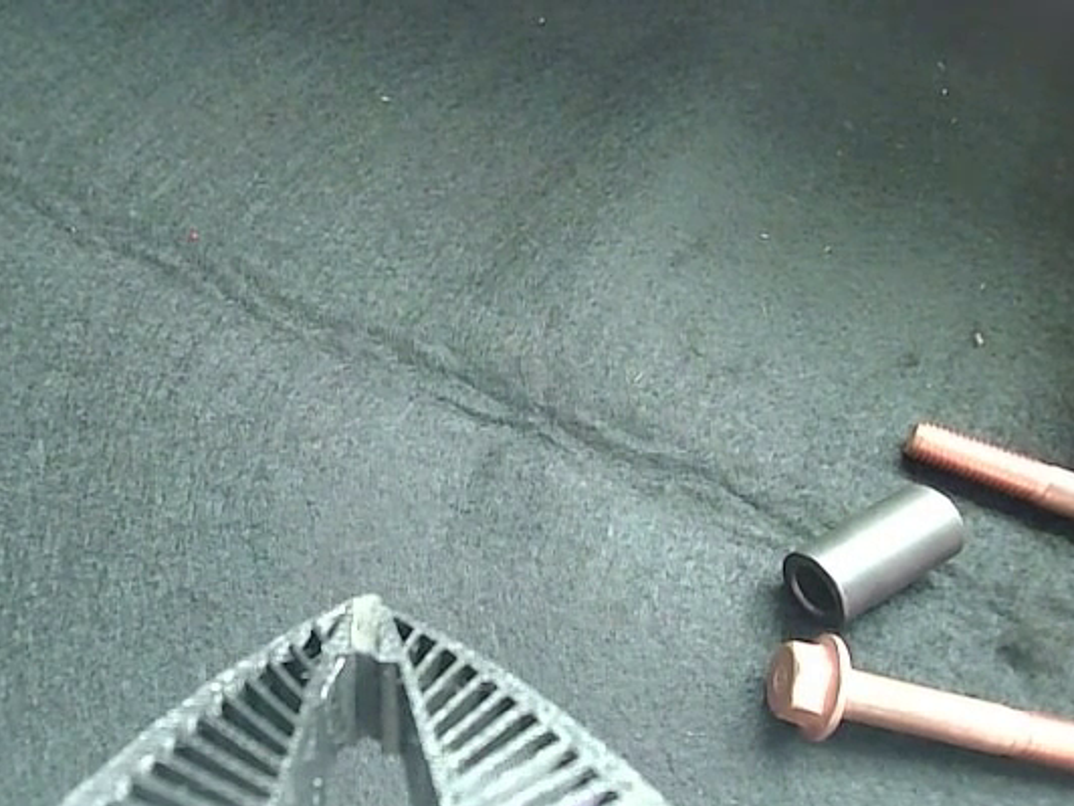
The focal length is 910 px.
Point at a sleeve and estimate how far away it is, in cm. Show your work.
Location: (873, 552)
Edge pixels: (798, 603), (952, 502)
Apparent size = √((952 - 798)² + (603 - 502)²) = 184 px
True size ≈ 3.7 cm
Depth = focal length × true size / apparent size = 910 × 3.7 / 184 = 18.3 cm
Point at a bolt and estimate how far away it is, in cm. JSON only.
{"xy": [949, 708], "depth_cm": 17.2}
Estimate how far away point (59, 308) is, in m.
0.227
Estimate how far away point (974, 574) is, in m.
0.196
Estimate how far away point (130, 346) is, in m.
0.222
